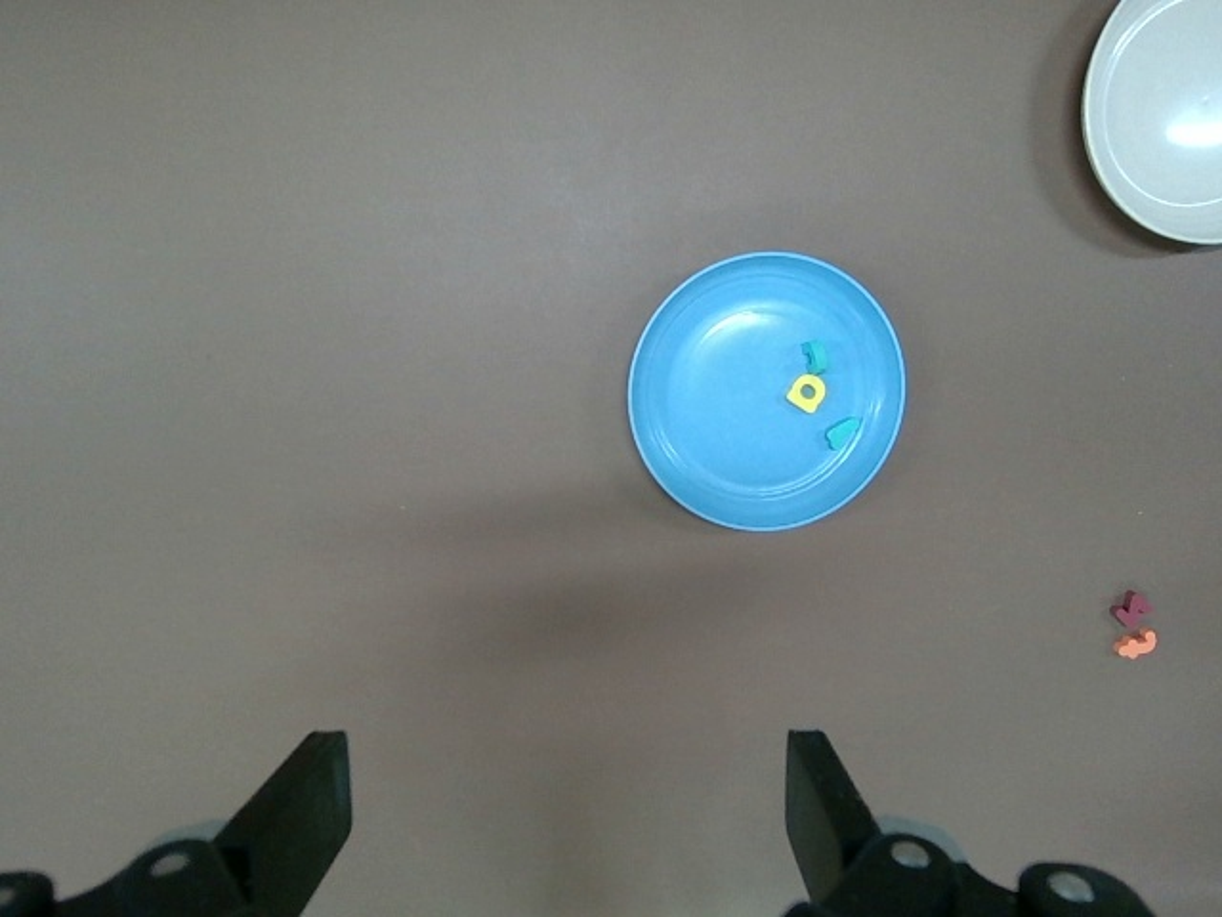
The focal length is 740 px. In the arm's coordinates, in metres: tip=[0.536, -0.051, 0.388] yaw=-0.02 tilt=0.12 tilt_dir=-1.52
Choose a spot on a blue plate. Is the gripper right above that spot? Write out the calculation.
Blue plate: at (728, 447)
Going straight down, the gripper lands at: (598, 442)
Gap right in the image ≈ 0.096 m
Gap up in the image ≈ -0.005 m
Image right, in the arm's axes = (cos(yaw), sin(yaw)) = (cos(-0.02), sin(-0.02)) = (1.000, -0.020)
Image up, in the arm's axes = (-sin(yaw), cos(yaw)) = (0.020, 1.000)
Move = gap right × image right + gap up × image up = 0.096 × (1.000, -0.020) + (-0.005) × (0.020, 1.000) = (0.096, -0.007) m
New position = tip + move = (0.536, -0.051) + (0.096, -0.007) = (0.632, -0.058) m
Length of the move = √(0.096² + (-0.007)²) = 0.096 m
Lined up (within 0.02 m)? 0.096 ≥ 0.02, so no
